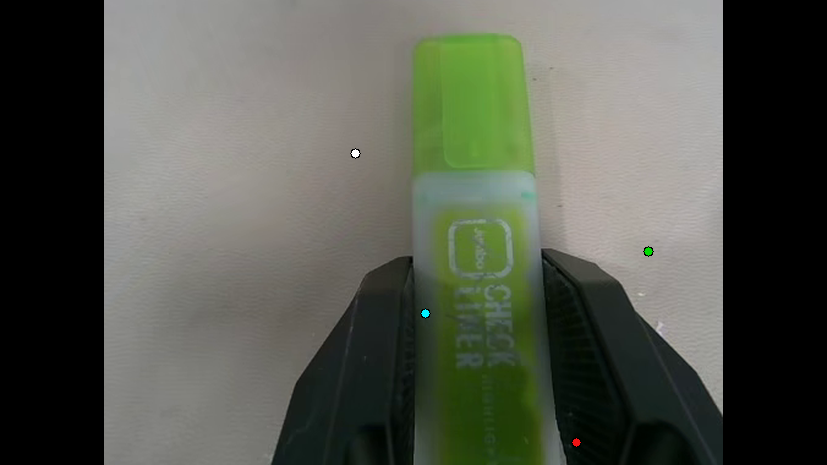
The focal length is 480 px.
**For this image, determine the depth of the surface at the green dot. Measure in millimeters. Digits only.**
102

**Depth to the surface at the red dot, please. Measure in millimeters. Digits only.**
69

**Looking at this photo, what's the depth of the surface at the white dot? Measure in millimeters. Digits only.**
111

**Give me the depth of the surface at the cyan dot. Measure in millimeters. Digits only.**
84

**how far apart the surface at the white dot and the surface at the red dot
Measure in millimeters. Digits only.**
74

